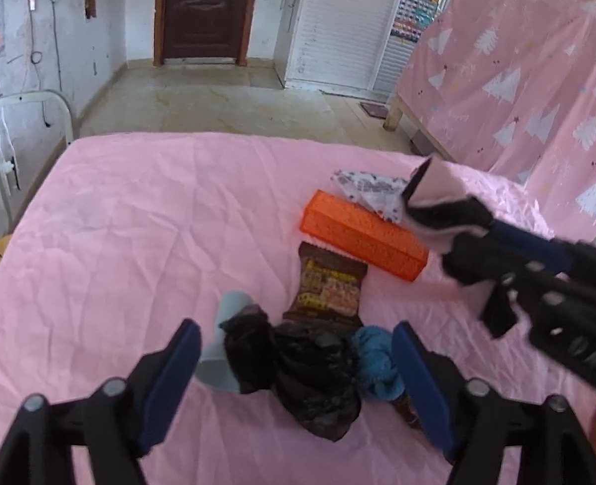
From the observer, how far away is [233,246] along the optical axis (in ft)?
0.644

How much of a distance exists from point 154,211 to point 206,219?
39 millimetres

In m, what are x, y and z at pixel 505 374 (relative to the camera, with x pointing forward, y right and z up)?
(0.163, 0.144, -0.090)

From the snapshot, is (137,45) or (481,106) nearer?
(481,106)

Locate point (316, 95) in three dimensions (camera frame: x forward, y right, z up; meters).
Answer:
(2.280, 0.154, 1.183)

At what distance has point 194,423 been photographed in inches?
4.71

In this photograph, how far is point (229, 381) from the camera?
0.123m

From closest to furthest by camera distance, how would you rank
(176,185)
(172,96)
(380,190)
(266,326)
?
(266,326)
(380,190)
(176,185)
(172,96)

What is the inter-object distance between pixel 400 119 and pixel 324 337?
226.2cm

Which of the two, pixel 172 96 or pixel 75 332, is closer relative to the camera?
pixel 75 332

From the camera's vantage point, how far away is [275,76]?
2442 millimetres

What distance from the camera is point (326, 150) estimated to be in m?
0.294

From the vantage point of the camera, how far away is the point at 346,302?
0.167 m

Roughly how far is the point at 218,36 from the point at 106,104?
1226mm

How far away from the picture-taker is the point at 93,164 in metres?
0.222

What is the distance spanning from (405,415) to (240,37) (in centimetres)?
303.5

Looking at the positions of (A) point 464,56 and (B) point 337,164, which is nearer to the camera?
(B) point 337,164

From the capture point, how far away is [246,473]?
109 millimetres

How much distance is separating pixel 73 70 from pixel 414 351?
207.2 centimetres

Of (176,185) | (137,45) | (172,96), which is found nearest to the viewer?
(176,185)

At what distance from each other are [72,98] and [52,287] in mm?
1889

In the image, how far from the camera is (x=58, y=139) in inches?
48.44

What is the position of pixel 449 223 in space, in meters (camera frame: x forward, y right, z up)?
(0.139, 0.075, 0.010)
